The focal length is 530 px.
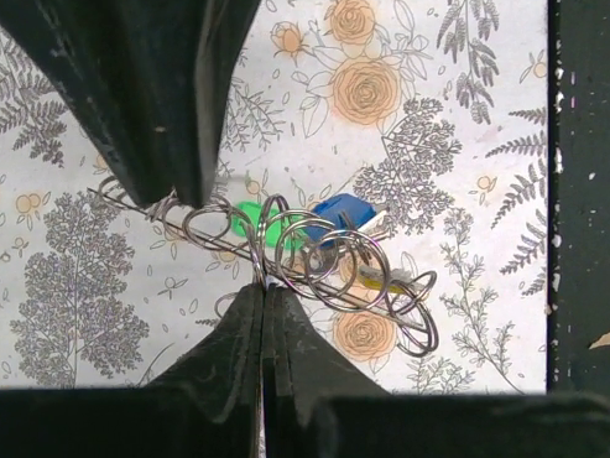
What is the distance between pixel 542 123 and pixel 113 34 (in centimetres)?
29.8

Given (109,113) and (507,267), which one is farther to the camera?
(507,267)

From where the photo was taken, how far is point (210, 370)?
0.084 m

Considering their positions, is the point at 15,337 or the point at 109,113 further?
the point at 15,337

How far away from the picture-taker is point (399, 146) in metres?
0.324

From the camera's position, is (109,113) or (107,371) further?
(107,371)

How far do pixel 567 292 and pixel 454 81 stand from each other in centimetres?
14.7

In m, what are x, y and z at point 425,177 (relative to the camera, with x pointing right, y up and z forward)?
(0.072, 0.031, 0.326)

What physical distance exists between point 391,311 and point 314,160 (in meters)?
0.105

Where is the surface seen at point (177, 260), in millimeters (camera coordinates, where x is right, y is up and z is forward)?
(-80, -20, 331)

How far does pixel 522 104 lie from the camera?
0.322 meters

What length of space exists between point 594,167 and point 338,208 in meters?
0.155

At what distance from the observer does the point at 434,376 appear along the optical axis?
1.114ft

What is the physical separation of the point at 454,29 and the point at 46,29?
287mm

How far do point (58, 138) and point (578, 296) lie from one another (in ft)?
1.101

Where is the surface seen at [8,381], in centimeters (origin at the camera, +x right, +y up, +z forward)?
(-19.6, -10.1, 33.8)

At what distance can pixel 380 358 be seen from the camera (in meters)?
0.338

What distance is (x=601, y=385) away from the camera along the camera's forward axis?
1.116 ft

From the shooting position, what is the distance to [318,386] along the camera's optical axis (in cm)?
7.8

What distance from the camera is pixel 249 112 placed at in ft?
1.054

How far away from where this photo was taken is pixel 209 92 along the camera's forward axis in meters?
0.089
